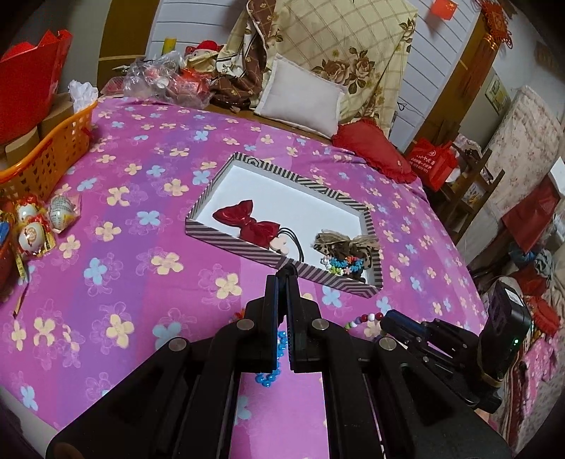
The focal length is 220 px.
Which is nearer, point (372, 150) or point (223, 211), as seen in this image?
point (223, 211)

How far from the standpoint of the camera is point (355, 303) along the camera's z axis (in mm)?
335

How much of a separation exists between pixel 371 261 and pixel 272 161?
329 millimetres

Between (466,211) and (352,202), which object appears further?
(466,211)

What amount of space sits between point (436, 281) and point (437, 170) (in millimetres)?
982

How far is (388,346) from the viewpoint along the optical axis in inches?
2.53

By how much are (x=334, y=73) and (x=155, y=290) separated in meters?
1.216

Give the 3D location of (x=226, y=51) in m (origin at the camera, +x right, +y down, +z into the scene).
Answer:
(-0.244, -0.834, 0.732)

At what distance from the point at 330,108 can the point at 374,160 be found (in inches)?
14.39

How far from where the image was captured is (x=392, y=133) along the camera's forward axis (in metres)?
1.237

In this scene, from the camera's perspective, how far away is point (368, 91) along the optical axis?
2.994ft

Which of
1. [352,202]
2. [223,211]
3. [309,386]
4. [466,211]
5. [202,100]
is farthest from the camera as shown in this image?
[466,211]

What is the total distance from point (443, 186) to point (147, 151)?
1.567 metres

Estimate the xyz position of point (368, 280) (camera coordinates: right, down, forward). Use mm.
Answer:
(164, 91, 368)

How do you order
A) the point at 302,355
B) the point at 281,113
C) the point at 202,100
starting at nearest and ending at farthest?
the point at 302,355 < the point at 202,100 < the point at 281,113

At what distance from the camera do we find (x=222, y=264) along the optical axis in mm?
302

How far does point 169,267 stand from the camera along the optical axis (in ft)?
0.876

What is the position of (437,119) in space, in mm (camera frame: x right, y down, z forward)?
(1135, -803, 1099)

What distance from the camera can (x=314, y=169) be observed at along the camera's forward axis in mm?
594

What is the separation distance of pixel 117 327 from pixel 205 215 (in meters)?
0.223

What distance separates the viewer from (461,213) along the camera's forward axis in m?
1.182

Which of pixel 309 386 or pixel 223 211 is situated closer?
pixel 309 386

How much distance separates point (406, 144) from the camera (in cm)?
130.0
